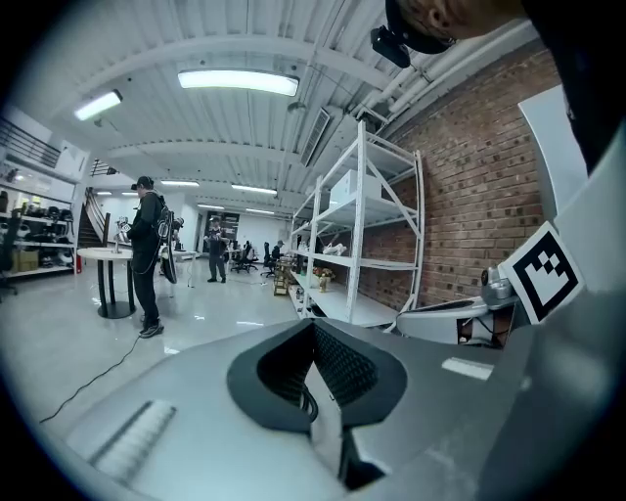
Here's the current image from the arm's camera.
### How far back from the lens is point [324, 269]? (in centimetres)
Approx. 223.2 centimetres.

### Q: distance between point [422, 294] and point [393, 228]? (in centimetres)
Approx. 67.1 centimetres.

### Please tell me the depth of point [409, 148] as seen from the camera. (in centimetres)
Approx. 114.2 centimetres.

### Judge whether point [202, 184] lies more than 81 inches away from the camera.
Yep.

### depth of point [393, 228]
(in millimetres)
Approx. 1347 millimetres.

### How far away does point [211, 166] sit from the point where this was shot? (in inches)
Approx. 117.2 inches.

